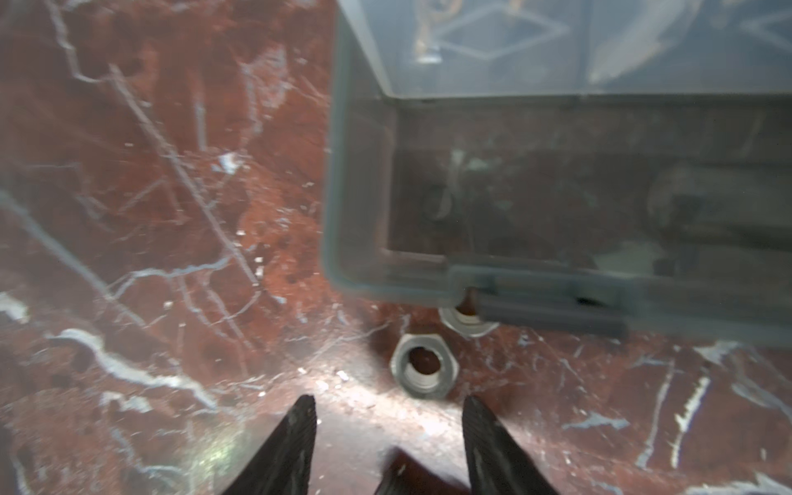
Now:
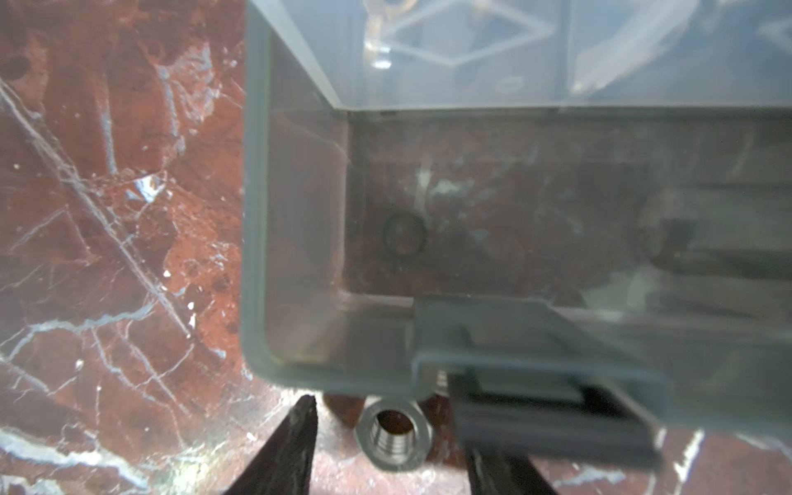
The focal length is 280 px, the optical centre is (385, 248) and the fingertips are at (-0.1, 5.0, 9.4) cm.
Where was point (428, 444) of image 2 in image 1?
[452, 380]
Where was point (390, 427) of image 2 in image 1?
[420, 369]
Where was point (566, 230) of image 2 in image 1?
[582, 203]
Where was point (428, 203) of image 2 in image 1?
[461, 177]
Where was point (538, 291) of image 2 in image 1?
[555, 255]
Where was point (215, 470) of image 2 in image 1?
[271, 397]
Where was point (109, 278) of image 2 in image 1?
[195, 235]
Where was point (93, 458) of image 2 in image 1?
[175, 381]
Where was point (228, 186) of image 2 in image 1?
[293, 162]
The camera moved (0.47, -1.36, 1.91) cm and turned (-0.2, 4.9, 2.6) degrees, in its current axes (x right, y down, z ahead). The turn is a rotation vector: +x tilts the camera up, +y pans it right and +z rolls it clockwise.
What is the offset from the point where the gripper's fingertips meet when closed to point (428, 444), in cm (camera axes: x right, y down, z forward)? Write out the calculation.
Same point in image 1: (452, 380)
Lens distortion: small
Corrected for the turn = (452, 380) rotated by (0.2, -4.9, -2.6) degrees = (433, 374)
Parallax in y = 374 - 444 = -70 px
Pixels from centre = 374 - 248 = 126 px
Depth = (focal length * move down - pixels from centre * move ahead) / parallax = (280 * (-1.36) - 126 * 1.91) / (-70) = (-380.8 - 240.66) / (-70) = -621.46 / (-70) = 8.9 cm
Right of the camera: about 1.4 cm
Down from the camera: about 5.8 cm
From the fingertips = (right, down, depth) - fingertips = (1.4, 5.8, 8.9) - (-0.1, 5.0, 9.4) = (1.5, 0.8, -0.5) cm
If I closed now, would that point be between the fingertips? yes
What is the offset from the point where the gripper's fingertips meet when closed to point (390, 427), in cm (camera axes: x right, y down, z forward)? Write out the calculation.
Same point in image 1: (420, 369)
Lens distortion: small
Corrected for the turn = (420, 369) rotated by (0.2, -4.9, -2.6) degrees = (401, 366)
Parallax in y = 366 - 427 = -61 px
Pixels from centre = 366 - 248 = 118 px
Depth = (focal length * move down - pixels from centre * move ahead) / parallax = (280 * (-1.36) - 118 * 1.91) / (-61) = (-380.8 - 225.38) / (-61) = -606.18 / (-61) = 9.9 cm
Right of the camera: about 0.2 cm
Down from the camera: about 5.9 cm
From the fingertips = (right, down, depth) - fingertips = (0.2, 5.9, 9.9) - (-0.1, 5.0, 9.4) = (0.3, 0.9, 0.5) cm
If I closed now, would that point be between the fingertips? maybe
